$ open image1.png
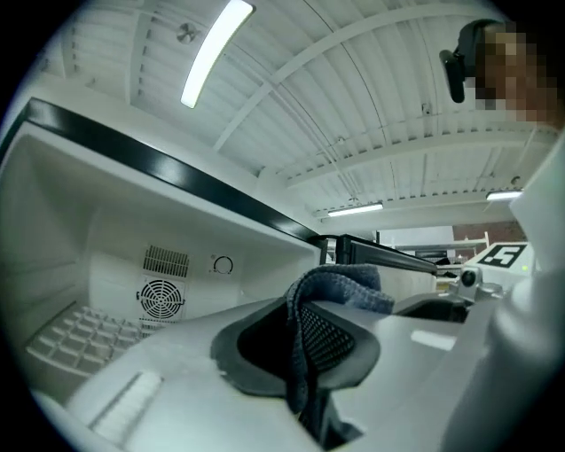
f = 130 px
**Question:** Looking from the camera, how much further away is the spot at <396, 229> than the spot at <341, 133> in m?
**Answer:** 1.14 metres

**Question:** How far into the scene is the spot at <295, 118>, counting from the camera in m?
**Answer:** 1.47 metres

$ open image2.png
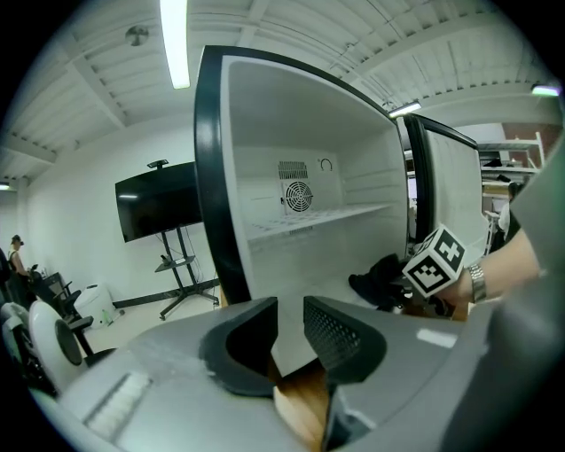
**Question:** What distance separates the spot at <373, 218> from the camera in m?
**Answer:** 0.34 metres

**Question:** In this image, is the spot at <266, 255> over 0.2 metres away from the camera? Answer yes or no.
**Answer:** yes

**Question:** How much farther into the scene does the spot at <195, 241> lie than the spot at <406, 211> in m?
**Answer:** 1.48 metres

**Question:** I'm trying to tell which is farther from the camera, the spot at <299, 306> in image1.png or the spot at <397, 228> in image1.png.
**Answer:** the spot at <397, 228> in image1.png

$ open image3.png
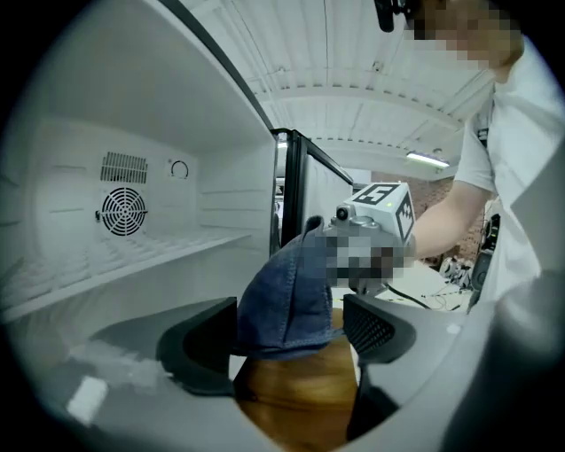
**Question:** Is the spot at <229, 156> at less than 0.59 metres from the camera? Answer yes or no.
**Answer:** yes

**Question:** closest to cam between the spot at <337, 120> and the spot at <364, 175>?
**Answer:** the spot at <337, 120>

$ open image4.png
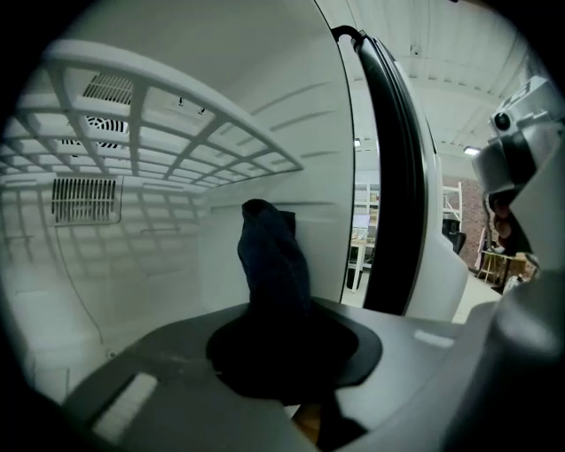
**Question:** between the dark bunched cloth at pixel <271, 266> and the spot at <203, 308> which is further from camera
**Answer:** the spot at <203, 308>

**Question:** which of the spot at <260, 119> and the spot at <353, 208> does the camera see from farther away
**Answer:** the spot at <260, 119>

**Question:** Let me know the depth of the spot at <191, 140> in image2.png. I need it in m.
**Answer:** 1.62 metres

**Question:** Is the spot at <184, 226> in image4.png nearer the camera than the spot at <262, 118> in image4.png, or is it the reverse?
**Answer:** the spot at <262, 118> in image4.png

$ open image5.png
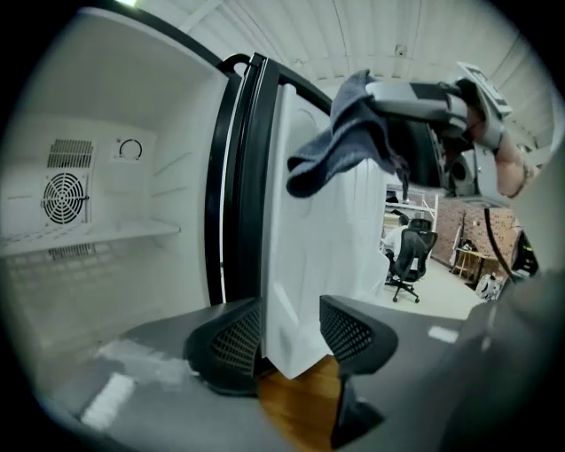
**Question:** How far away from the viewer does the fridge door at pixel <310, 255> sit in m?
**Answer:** 0.18 metres

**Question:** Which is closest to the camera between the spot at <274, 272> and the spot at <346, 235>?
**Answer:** the spot at <274, 272>

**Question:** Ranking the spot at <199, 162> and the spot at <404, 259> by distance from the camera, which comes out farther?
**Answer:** the spot at <404, 259>

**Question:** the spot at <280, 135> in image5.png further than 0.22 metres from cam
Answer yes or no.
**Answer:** no

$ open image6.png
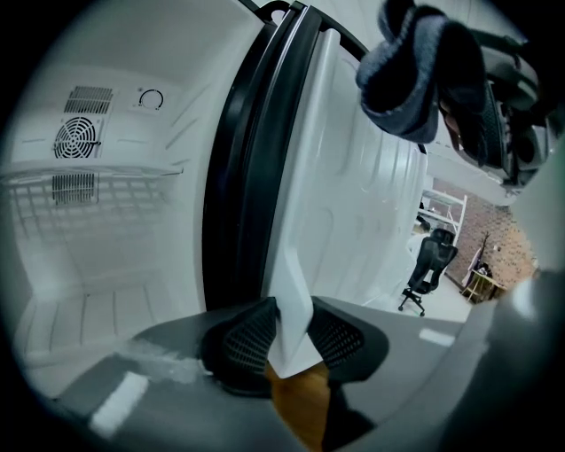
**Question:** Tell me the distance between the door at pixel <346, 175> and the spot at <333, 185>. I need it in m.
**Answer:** 0.02 metres

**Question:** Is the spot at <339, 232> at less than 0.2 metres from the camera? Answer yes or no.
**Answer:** yes

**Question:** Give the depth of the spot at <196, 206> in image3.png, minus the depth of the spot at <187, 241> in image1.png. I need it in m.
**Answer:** 0.07 metres

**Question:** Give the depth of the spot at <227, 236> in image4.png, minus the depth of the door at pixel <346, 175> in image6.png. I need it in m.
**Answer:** 0.04 metres

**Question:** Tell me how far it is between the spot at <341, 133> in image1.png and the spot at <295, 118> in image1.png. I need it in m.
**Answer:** 0.65 metres

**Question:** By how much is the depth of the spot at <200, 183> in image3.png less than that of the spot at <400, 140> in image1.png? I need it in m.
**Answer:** 0.96 metres

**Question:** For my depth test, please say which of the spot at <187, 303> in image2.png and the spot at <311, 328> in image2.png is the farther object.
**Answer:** the spot at <187, 303> in image2.png

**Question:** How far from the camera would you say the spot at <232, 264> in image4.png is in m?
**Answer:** 0.15 metres

